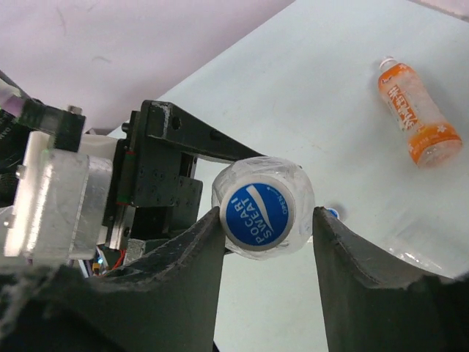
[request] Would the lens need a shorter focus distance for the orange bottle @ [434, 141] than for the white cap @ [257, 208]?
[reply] no
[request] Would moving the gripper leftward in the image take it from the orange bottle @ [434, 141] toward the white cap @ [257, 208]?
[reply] yes
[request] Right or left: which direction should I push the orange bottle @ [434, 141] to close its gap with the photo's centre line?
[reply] left
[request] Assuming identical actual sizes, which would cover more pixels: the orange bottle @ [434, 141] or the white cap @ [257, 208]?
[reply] the white cap
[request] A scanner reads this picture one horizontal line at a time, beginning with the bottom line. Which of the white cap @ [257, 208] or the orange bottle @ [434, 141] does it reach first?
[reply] the white cap
